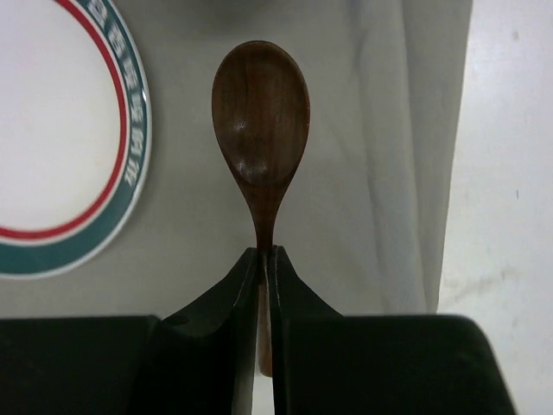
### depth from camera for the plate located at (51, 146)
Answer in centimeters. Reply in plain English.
The plate located at (51, 146) is at a depth of 20.8 centimeters.

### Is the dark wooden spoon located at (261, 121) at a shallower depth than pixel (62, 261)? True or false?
True.

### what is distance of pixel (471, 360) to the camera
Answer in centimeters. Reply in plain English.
The depth of pixel (471, 360) is 3.1 centimeters.

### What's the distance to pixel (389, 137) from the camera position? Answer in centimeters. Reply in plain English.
From the lens, pixel (389, 137) is about 18.2 centimeters away.

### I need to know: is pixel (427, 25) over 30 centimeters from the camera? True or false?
False.

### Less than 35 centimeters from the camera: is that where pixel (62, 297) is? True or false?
True.

